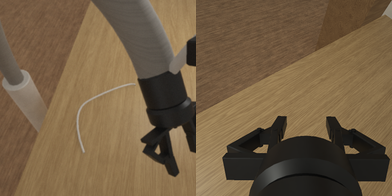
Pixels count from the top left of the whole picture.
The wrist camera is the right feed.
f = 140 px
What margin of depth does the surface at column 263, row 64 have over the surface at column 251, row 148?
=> 1.14 m, approximately.
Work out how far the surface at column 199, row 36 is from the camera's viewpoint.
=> Roughly 1.34 m.
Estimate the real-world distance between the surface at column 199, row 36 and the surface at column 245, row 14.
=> 0.51 m
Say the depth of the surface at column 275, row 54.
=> 1.33 m or so.
